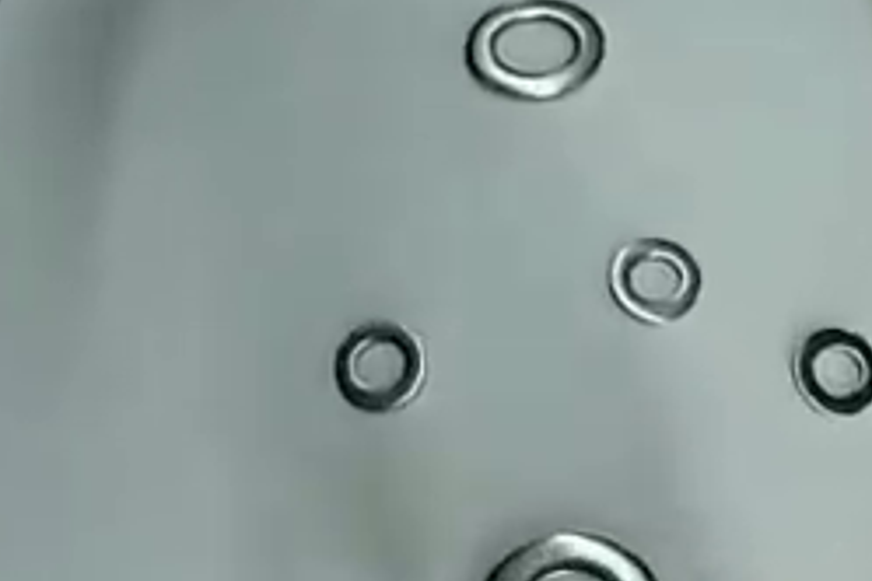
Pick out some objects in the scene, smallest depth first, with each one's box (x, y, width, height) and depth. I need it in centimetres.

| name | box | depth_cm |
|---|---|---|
| silver metal washer | [333, 322, 94, 91] | 14.5 |
| silver metal washer | [609, 238, 91, 88] | 15.5 |

